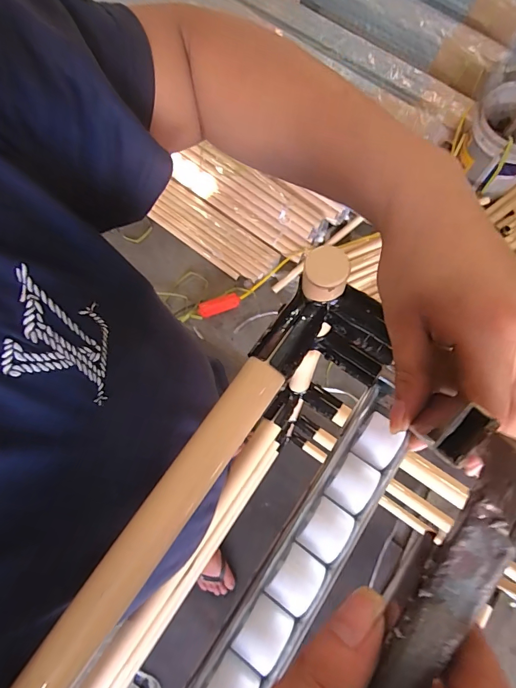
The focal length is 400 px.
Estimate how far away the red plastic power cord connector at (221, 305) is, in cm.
157.0
